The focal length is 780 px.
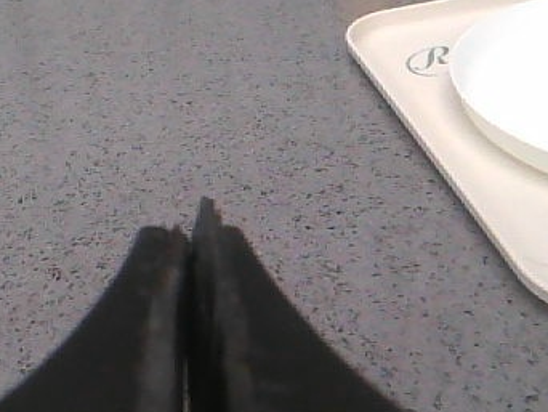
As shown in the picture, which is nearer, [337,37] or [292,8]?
[337,37]

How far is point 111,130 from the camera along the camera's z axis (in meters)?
0.438

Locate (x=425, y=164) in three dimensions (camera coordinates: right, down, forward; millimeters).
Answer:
(73, -21, 394)

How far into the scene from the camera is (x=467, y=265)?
0.338 meters

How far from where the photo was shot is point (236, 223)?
364 millimetres

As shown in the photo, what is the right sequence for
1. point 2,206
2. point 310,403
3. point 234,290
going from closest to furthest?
point 310,403 → point 234,290 → point 2,206

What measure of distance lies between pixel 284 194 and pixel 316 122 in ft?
0.216

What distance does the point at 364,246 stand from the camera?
350 mm

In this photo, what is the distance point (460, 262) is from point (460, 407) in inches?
2.84

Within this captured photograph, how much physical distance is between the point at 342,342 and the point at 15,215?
174mm

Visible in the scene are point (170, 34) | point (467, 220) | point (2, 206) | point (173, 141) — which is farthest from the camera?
point (170, 34)

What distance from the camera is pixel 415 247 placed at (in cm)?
34.9

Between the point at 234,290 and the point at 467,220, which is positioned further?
the point at 467,220

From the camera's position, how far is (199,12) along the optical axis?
561 millimetres

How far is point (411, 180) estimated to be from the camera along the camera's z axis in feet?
1.261

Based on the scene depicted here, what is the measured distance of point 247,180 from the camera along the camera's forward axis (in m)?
0.392

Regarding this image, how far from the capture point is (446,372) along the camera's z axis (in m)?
0.297

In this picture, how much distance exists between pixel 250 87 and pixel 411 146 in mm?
109

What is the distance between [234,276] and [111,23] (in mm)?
490

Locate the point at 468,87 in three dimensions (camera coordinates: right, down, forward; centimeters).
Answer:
(10.4, -6.4, 42.9)

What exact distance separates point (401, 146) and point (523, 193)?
0.064m

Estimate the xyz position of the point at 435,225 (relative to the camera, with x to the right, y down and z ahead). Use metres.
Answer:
(0.070, 0.008, 0.359)

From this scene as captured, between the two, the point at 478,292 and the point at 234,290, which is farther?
the point at 478,292
